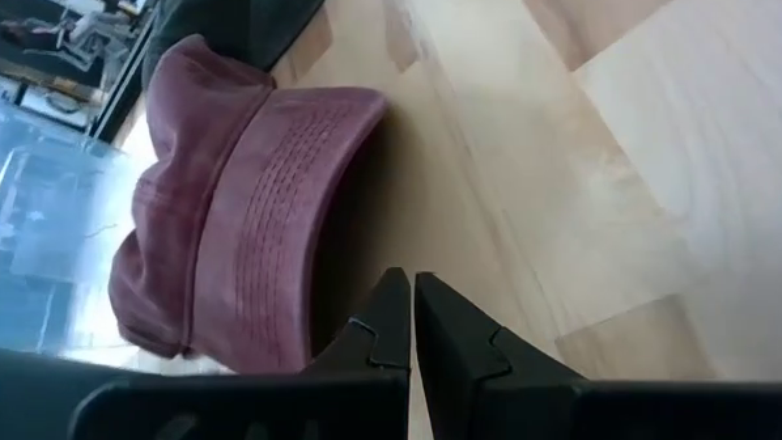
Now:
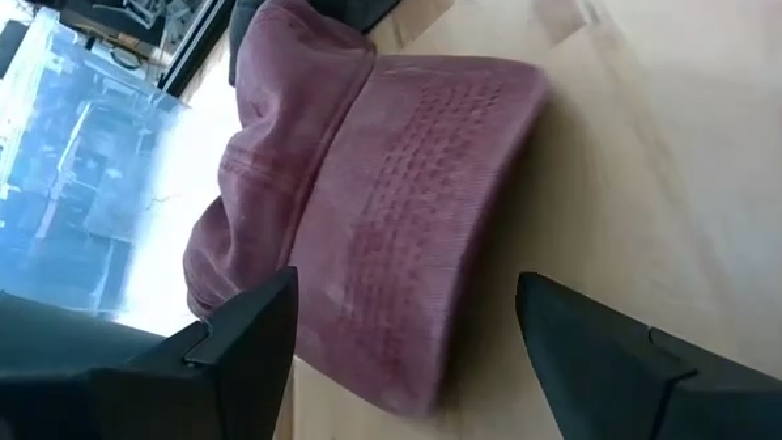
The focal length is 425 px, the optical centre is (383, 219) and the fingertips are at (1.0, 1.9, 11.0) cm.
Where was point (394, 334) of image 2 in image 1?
[271, 320]
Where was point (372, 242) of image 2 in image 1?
[249, 248]
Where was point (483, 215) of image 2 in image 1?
[322, 214]
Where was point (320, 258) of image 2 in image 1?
[216, 267]
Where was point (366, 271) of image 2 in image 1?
[248, 272]
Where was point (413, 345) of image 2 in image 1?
[284, 325]
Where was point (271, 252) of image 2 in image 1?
[179, 268]
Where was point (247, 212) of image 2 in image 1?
[155, 237]
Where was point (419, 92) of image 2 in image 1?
[290, 121]
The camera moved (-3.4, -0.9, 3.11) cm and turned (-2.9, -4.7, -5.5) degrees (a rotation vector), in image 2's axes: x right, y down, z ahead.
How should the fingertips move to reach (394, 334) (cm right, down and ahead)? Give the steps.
In image 1: (271, 320)
Lens distortion: small
With the camera's turn undone = (271, 320) rotated by (2.9, 4.7, 5.5) degrees = (301, 287)
Shift in x = 301 - 394 = -93 px
Pixels from centre = 301 - 383 = -82 px
Depth = (focal length * move right - pixels from centre * move ahead) / shift = (425 * (-3.4) - (-82) * 3.11) / (-93) = (-1445 - (-255.02)) / (-93) = -1189.98 / (-93) = 12.8 cm
Right of the camera = (x - centre x) * depth / focal length = (394 - 383) * 12.8 / 425 = 0.3 cm
Down from the camera = (y - centre y) * depth / focal length = (334 - 219) * 12.8 / 425 = 3.5 cm
From the fingertips = (right, down, depth) - fingertips = (0.3, 3.5, 12.8) - (1.0, 1.9, 11.0) = (-0.7, 1.6, 1.8) cm
If I closed now, would that point be between the fingertips? no
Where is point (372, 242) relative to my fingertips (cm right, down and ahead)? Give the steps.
In image 1: (249, 248)
Lens distortion: small
With the camera's turn undone = (249, 248) rotated by (2.9, 4.7, 5.5) degrees = (285, 215)
Shift in x = 285 - 372 = -87 px
Pixels from centre = 285 - 383 = -98 px
Depth = (focal length * move right - pixels from centre * move ahead) / shift = (425 * (-3.4) - (-98) * 3.11) / (-87) = (-1445 - (-304.78)) / (-87) = -1140.22 / (-87) = 13.1 cm
Right of the camera = (x - centre x) * depth / focal length = (372 - 383) * 13.1 / 425 = -0.3 cm
Down from the camera = (y - centre y) * depth / focal length = (242 - 219) * 13.1 / 425 = 0.7 cm
From the fingertips = (right, down, depth) - fingertips = (-0.3, 0.7, 13.1) - (1.0, 1.9, 11.0) = (-1.3, -1.2, 2.1) cm
If I closed now, would that point be between the fingertips? no
